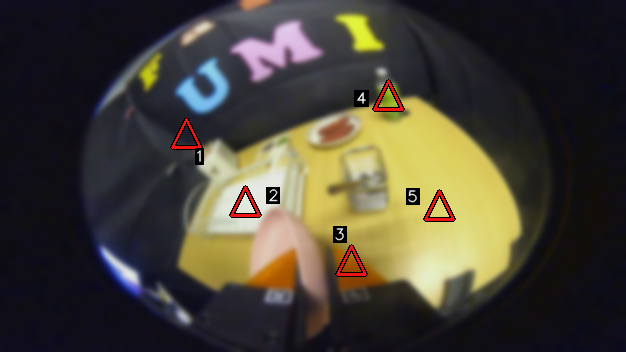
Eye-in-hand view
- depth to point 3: 108 millimetres
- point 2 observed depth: 495 millimetres
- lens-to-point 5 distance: 253 millimetres
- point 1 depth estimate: 674 millimetres
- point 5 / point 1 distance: 1197 millimetres
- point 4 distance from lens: 378 millimetres
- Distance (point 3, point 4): 494 millimetres
